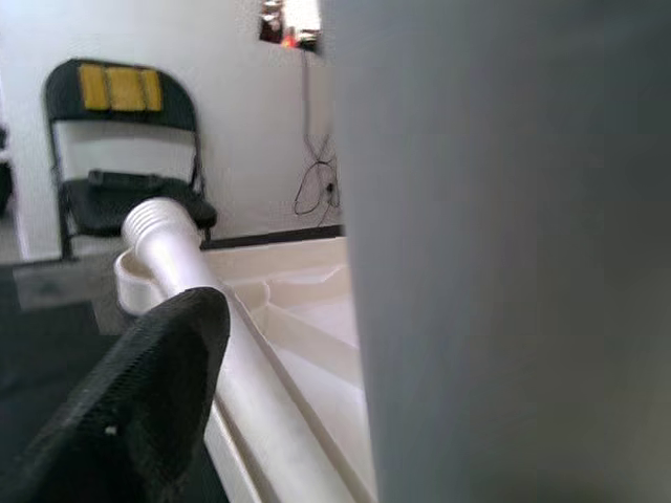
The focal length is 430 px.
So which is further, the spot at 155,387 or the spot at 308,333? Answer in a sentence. In terms of distance to the camera, between the spot at 155,387 and the spot at 308,333 the larger belongs to the spot at 308,333.
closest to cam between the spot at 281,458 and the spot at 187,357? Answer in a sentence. In the comparison between the spot at 281,458 and the spot at 187,357, the closer to the camera is the spot at 187,357.
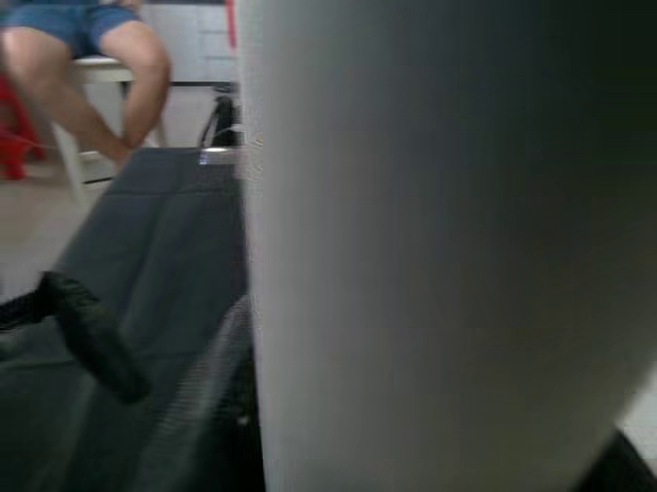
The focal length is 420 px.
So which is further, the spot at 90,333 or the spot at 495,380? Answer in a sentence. In terms of distance to the camera, between the spot at 90,333 and the spot at 495,380 the larger belongs to the spot at 90,333.
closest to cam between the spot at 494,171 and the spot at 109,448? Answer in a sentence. In the comparison between the spot at 494,171 and the spot at 109,448, the closer to the camera is the spot at 494,171.
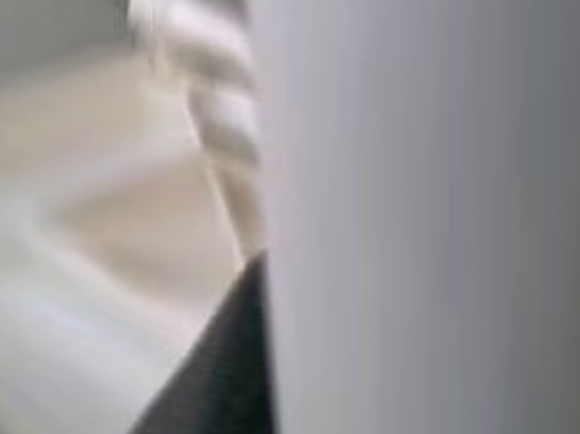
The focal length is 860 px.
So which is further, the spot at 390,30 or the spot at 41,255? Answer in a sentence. In terms of distance to the camera, between the spot at 390,30 and the spot at 41,255 the larger belongs to the spot at 41,255.
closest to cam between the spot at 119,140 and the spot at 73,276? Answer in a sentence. In the comparison between the spot at 119,140 and the spot at 73,276, the closer to the camera is the spot at 73,276.
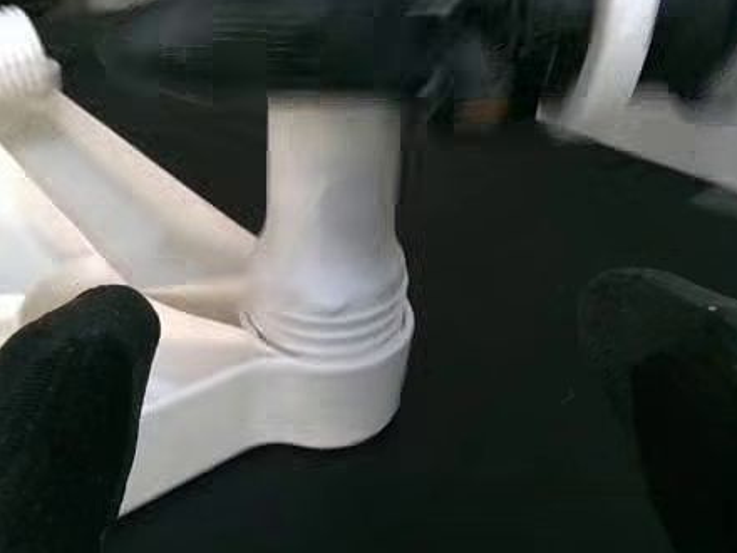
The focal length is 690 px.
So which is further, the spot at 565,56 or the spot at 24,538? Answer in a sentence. In terms of distance to the camera, between the spot at 565,56 and the spot at 24,538 the larger belongs to the spot at 565,56.
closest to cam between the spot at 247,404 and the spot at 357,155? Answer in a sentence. In the comparison between the spot at 247,404 and the spot at 357,155, the closer to the camera is the spot at 357,155.
